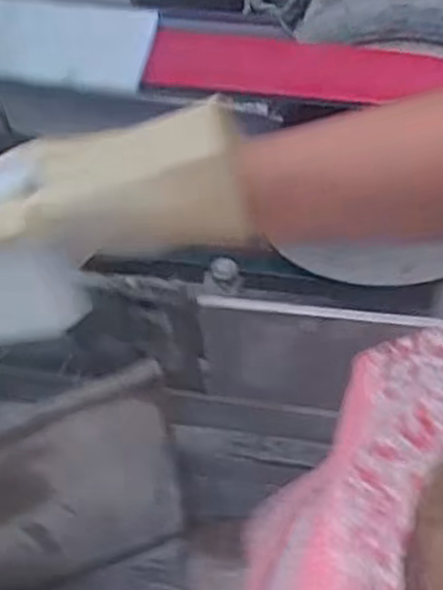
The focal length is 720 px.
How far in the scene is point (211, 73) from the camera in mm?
638

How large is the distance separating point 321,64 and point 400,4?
123 millimetres

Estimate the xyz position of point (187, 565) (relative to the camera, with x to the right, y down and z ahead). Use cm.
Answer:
(-5.5, 44.3, 114.1)

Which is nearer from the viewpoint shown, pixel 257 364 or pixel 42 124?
pixel 42 124

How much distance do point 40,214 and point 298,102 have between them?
340mm

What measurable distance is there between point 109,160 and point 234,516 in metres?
0.935

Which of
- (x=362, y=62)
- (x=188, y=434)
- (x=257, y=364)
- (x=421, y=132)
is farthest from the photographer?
(x=188, y=434)

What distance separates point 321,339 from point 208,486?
461mm

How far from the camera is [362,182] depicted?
14.72 inches

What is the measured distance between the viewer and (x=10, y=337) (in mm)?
442

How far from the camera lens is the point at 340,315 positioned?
0.752 metres

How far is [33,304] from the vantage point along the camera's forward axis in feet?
1.420

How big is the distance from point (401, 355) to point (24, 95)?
518 mm

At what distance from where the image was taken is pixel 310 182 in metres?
0.372

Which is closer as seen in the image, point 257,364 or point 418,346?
point 418,346

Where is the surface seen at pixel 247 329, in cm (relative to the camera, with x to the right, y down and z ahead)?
(2.8, 3.9, 78.2)

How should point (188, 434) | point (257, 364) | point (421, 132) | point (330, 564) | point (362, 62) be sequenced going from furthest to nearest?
point (188, 434)
point (257, 364)
point (362, 62)
point (421, 132)
point (330, 564)

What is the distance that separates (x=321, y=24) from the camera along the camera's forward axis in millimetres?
736

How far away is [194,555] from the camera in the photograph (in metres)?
1.166

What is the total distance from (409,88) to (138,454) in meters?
0.476

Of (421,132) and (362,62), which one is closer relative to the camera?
(421,132)

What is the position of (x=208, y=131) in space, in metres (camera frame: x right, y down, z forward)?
(-0.007, -0.080, 0.358)

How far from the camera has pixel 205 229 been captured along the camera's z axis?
393 millimetres
